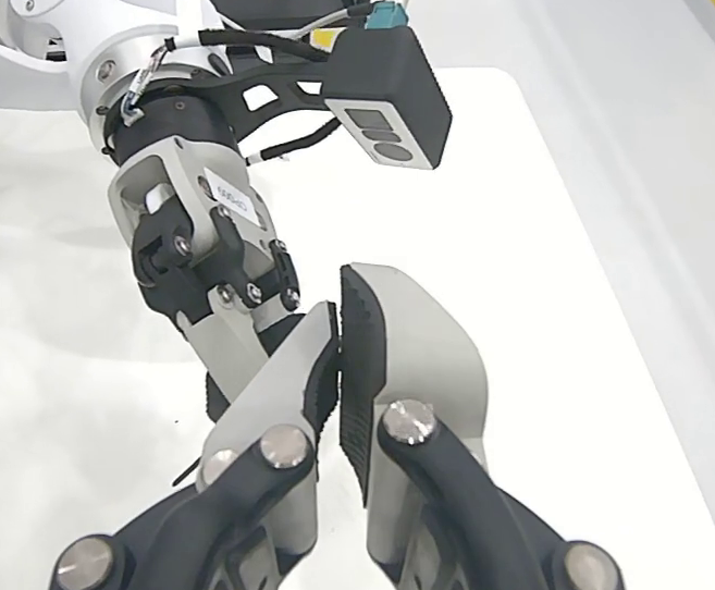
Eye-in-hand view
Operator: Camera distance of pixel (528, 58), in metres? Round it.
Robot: 1.34
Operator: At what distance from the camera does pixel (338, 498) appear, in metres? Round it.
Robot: 0.42
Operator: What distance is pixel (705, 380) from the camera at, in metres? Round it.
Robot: 1.07
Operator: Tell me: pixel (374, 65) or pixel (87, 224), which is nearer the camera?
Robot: pixel (374, 65)
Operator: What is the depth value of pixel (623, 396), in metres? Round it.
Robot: 0.49
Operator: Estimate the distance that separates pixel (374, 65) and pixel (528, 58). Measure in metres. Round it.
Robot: 1.33
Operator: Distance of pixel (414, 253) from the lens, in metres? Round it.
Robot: 0.52
